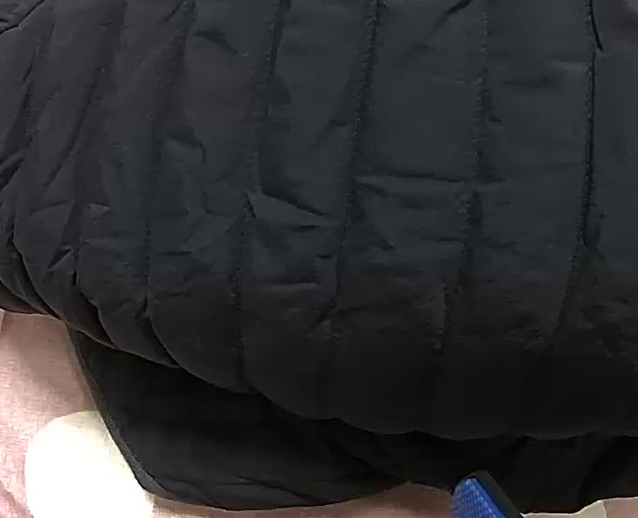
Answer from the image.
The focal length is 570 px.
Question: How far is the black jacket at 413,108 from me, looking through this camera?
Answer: 12.4 cm

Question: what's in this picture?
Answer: a black quilted piece of clothing or fabric lies on a pale pink surface, with a blue tip poking in at the bottom edge.

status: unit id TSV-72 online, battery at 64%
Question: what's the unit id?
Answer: TSV-72

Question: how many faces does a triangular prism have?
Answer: five faces

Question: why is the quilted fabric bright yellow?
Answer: it isn't yellow, the quilted fabric is black.

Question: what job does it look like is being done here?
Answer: probably handling or folding a padded garment

